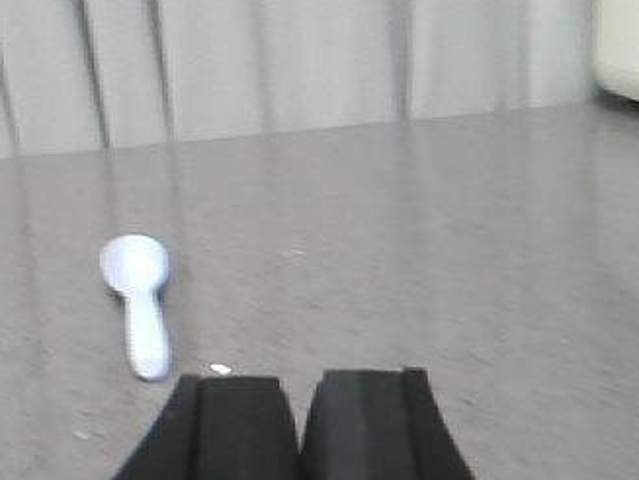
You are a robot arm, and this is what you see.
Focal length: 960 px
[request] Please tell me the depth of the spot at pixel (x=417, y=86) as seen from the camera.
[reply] about 954mm
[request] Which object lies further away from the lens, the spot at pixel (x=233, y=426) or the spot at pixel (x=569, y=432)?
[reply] the spot at pixel (x=569, y=432)
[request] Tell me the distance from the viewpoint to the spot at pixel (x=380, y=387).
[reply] about 109mm
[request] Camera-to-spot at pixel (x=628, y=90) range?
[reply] about 892mm
